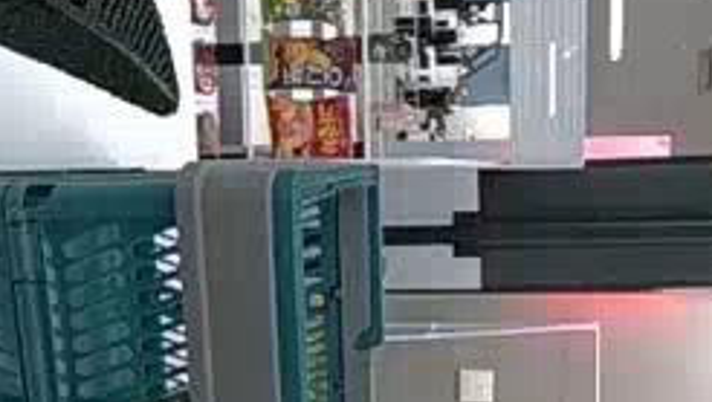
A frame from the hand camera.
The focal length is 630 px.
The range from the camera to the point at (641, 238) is 57 inches.
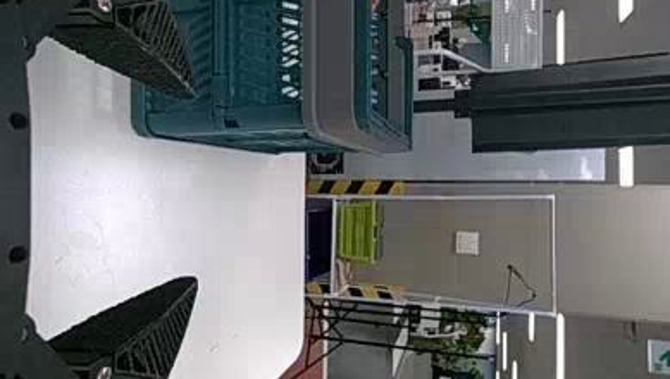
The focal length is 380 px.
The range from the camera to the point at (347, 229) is 80 inches.
